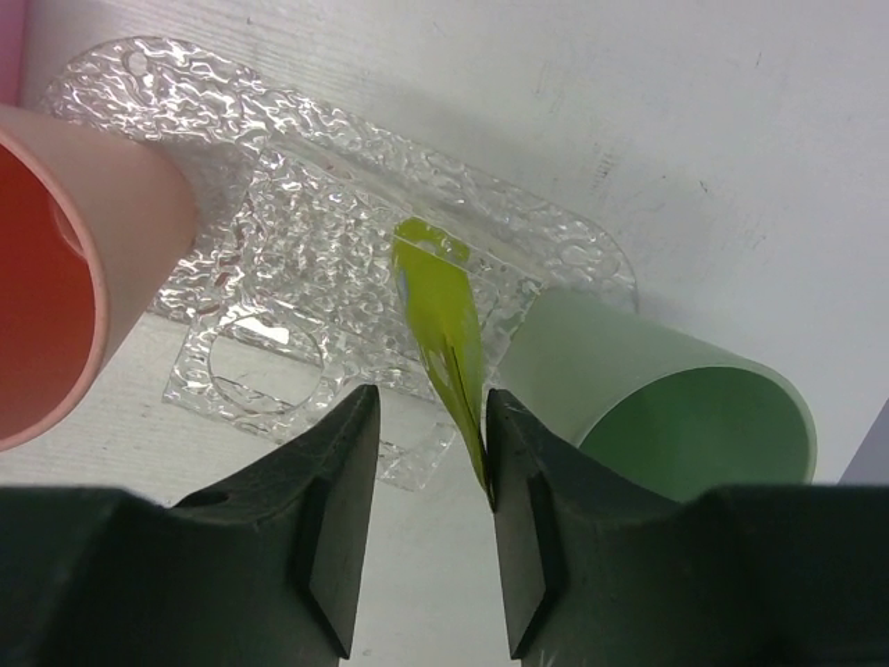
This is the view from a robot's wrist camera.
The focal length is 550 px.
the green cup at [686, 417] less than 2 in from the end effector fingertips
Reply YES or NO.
NO.
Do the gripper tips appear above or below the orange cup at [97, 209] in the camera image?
Below.
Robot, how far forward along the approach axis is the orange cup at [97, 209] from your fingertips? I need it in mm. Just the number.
22
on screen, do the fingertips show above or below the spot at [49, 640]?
Above.
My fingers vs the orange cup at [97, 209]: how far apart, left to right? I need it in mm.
78 left
